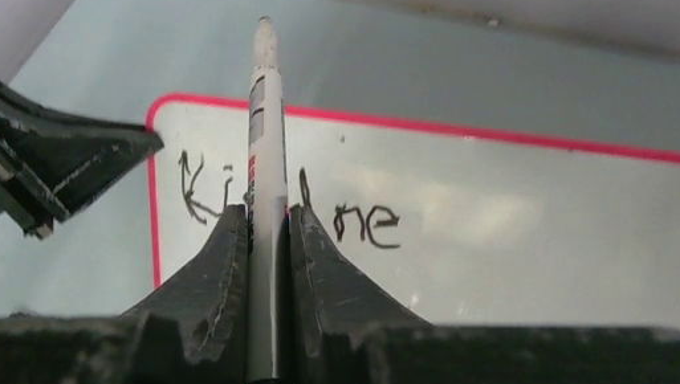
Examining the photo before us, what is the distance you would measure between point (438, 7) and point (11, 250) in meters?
0.589

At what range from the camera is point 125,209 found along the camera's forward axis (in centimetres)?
62.5

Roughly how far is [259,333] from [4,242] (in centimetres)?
63.9

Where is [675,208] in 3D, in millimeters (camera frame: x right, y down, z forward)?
(182, 8, 335)

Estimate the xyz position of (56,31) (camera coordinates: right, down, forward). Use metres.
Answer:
(-0.417, -0.236, 0.781)

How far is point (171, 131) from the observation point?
392 mm

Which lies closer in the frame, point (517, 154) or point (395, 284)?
point (517, 154)

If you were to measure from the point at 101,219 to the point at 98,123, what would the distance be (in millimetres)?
277

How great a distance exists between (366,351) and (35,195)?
0.369 metres

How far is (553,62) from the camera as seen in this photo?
65.4 centimetres

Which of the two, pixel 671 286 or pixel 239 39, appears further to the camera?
pixel 239 39

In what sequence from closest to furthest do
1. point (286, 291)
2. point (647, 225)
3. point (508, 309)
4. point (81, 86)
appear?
point (286, 291)
point (647, 225)
point (508, 309)
point (81, 86)

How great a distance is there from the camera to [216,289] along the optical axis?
0.294 ft

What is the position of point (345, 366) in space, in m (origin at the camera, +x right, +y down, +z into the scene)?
(0.000, 0.013, 0.043)

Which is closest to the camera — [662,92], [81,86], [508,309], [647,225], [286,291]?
[286,291]

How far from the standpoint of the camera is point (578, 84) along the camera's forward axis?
63.6cm

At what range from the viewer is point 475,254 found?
0.370 meters

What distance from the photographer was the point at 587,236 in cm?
35.1

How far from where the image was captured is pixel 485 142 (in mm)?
345

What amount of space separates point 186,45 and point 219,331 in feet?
2.364

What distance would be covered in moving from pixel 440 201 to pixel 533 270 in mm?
69

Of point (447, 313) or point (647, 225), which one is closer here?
point (647, 225)

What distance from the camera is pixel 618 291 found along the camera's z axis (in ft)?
1.172
